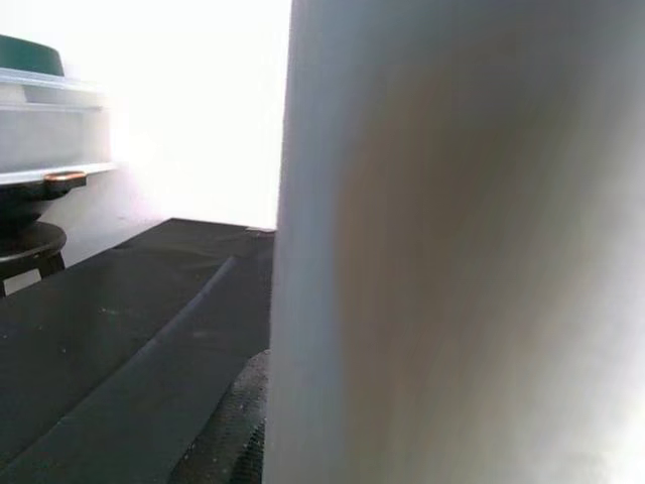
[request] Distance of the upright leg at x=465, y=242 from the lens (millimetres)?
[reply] Approximately 39mm.
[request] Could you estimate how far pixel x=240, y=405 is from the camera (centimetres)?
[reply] Approximately 7.1cm.
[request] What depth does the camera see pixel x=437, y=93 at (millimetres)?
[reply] Approximately 39mm.
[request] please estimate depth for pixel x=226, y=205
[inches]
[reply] Approximately 32.2in.
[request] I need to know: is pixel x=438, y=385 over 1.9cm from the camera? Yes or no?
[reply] Yes.
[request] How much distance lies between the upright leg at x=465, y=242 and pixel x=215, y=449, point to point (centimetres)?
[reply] Approximately 5.1cm.
